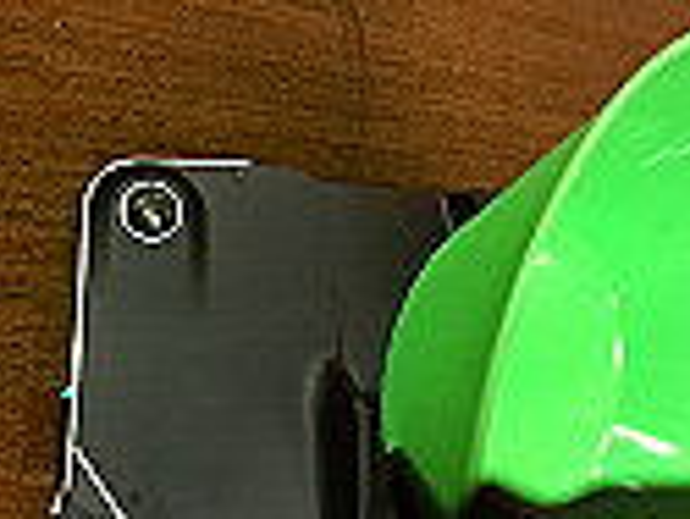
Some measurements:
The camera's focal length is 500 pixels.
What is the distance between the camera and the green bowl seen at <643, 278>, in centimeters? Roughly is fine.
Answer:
17 cm
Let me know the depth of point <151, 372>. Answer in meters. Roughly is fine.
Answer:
0.41 m
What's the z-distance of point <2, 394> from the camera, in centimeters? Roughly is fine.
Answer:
44 cm
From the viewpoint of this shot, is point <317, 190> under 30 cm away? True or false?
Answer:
False
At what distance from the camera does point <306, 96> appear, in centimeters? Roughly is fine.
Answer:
77 cm
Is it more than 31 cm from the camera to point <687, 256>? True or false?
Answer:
False
